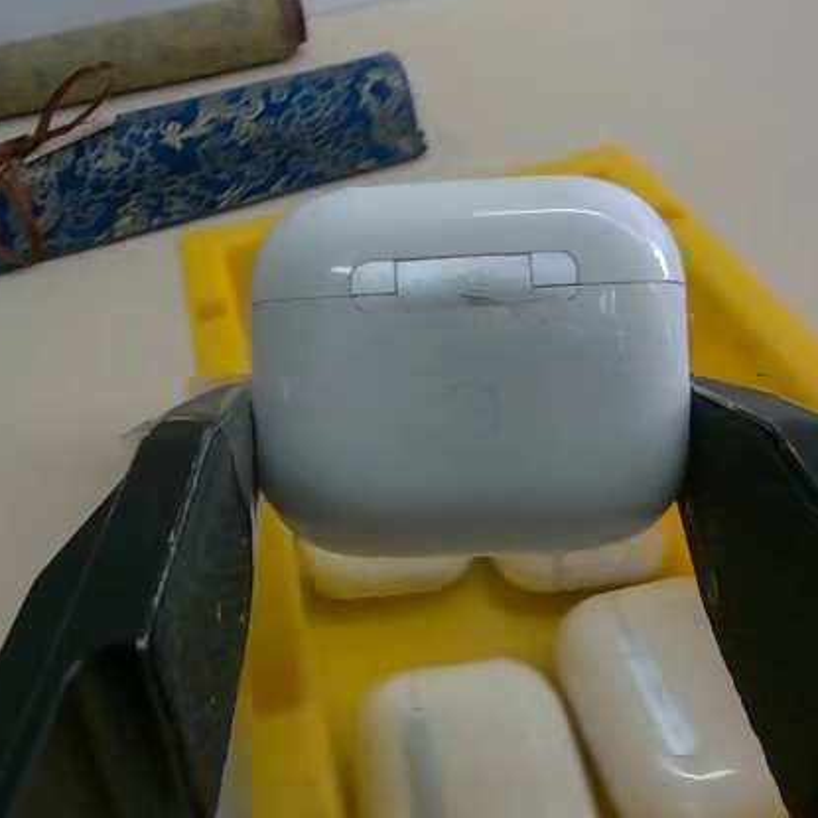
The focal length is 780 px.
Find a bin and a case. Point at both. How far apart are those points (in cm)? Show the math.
Bin: pixel (771, 347), depth ≈ 15.7 cm
Case: pixel (466, 355), depth ≈ 8.7 cm
Difference across the image ≈ 7.1 cm
Depth difference = 15.7 − 8.7 = 7.0 cm
Distance = √(difference across the image² + depth difference²) = √(7.1² + 7.0²) = 10.0 cm
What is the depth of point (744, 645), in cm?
7.7
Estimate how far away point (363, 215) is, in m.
0.092
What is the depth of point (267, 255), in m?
0.094
